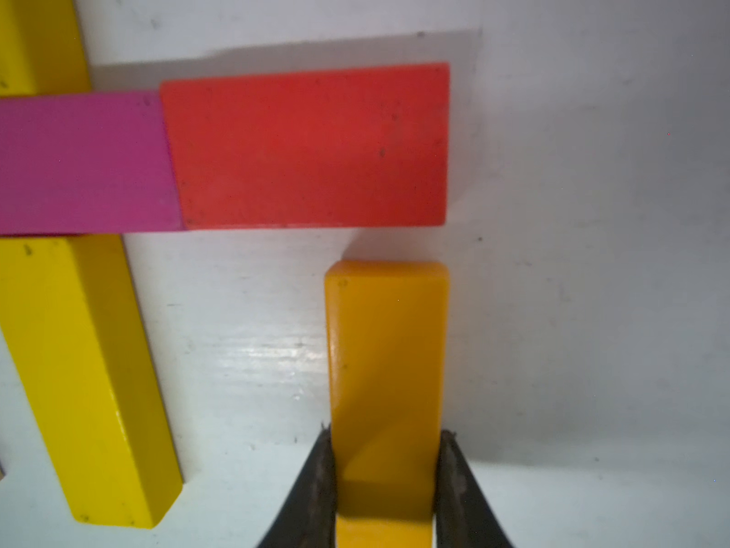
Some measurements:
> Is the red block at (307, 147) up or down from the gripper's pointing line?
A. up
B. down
A
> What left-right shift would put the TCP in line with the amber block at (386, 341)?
3 mm to the left
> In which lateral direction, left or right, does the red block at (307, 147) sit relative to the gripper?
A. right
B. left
B
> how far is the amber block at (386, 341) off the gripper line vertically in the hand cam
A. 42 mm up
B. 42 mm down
A
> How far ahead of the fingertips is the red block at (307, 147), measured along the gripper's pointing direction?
6 mm
